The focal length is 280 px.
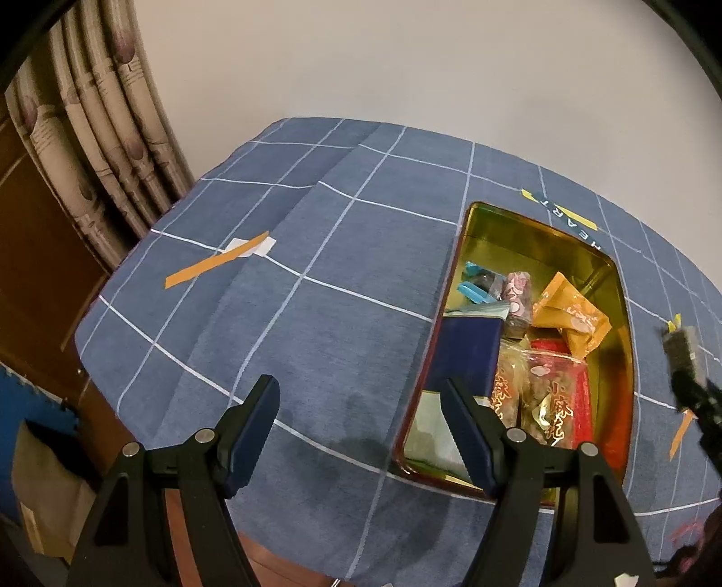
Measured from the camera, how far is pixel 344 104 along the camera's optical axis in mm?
430

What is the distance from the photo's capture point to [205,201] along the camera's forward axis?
33.4 cm

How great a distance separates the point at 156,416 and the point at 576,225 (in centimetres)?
53.6

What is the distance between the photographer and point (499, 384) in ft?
0.564

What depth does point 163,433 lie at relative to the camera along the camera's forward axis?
6.75 inches

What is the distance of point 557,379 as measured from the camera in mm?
157

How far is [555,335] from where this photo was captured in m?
0.210

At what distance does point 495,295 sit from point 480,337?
0.165ft

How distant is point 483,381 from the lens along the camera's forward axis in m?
0.155

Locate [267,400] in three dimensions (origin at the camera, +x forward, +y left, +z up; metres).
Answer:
(0.096, 0.034, -0.035)

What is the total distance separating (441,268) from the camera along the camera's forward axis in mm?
253

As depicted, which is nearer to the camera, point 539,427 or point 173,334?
point 539,427

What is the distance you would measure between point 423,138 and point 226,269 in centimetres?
37.1

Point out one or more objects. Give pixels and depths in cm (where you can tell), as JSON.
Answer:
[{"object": "dark blue box", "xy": [469, 351], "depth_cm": 17.1}, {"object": "orange packet", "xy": [571, 313], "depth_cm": 18.3}, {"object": "curtain", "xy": [104, 127]}]

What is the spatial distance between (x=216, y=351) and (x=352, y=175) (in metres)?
0.266

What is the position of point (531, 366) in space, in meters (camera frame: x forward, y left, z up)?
(0.176, -0.128, -0.044)

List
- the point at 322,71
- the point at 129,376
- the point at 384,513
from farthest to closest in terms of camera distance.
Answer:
the point at 322,71 > the point at 129,376 > the point at 384,513
